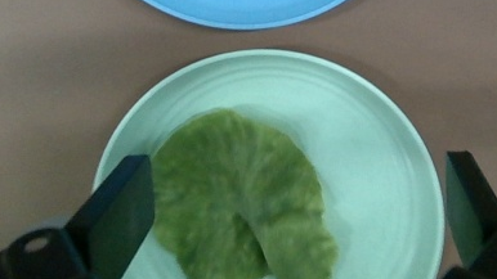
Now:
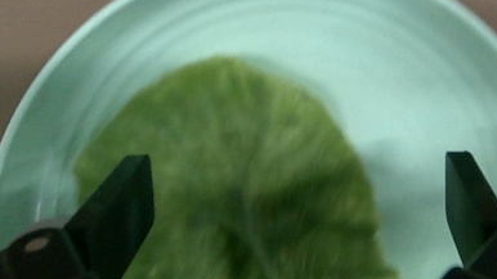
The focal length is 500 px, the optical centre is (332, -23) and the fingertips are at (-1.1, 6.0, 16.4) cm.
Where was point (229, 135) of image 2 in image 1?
[233, 155]
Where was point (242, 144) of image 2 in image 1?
[241, 161]
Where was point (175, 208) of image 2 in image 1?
[202, 199]
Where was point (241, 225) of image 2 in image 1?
[241, 209]
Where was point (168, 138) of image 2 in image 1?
[195, 157]
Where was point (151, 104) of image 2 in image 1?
[185, 136]
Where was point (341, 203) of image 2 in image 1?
[302, 196]
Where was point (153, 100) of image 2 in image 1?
[186, 134]
